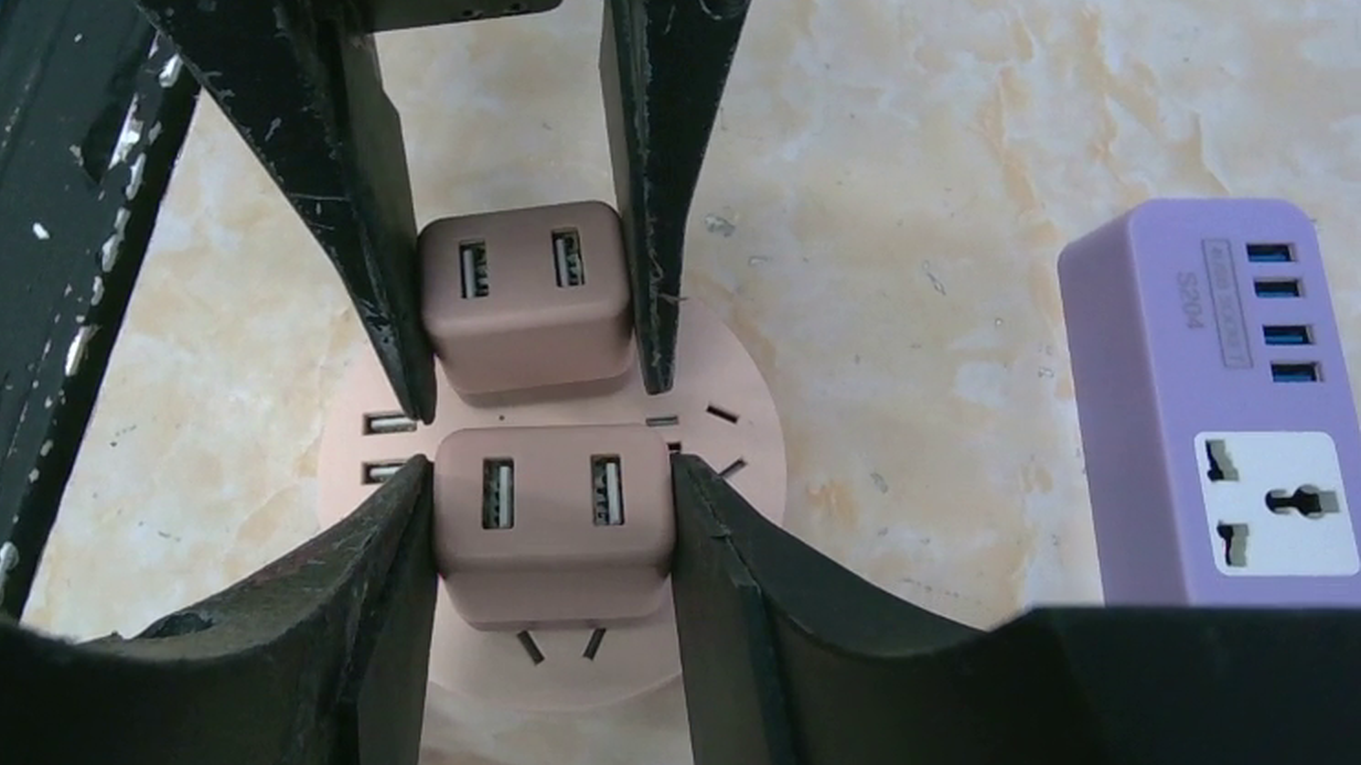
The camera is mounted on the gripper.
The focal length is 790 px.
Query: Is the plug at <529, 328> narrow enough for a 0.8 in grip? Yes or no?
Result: no
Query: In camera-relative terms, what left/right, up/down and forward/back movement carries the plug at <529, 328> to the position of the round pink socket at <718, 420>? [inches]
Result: right 1.6, then down 0.8, then forward 1.7
